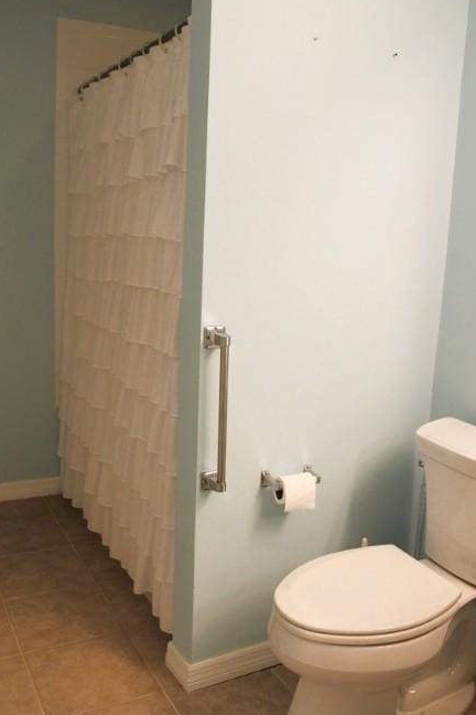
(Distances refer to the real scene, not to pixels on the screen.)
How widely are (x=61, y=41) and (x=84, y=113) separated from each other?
458 mm

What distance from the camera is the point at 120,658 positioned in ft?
7.12

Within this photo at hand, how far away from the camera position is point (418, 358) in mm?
2278

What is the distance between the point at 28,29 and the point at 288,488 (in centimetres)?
229

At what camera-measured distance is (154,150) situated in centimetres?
214

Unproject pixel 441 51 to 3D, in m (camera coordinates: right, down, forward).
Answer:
(0.62, -0.93, 2.10)

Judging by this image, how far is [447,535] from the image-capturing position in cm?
193

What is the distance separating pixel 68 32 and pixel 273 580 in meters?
2.44

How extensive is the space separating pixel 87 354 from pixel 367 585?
1543 millimetres

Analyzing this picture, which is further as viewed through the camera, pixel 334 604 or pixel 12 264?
pixel 12 264

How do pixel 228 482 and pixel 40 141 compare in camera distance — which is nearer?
pixel 228 482

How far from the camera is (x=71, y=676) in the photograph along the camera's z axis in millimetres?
2074

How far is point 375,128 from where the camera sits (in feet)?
6.67

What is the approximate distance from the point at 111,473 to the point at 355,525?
935mm

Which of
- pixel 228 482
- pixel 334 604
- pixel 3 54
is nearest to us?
pixel 334 604

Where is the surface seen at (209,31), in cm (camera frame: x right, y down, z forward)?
(-7, -81, 173)

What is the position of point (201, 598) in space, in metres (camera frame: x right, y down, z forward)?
(-0.11, 0.69, 2.00)

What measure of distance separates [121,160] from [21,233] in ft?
2.99

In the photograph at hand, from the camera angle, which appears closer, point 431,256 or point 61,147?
point 431,256

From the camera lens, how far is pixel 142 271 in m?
2.27

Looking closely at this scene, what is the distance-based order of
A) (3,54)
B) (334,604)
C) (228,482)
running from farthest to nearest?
(3,54) > (228,482) > (334,604)

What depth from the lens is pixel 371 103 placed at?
6.60 ft

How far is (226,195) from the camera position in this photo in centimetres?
183
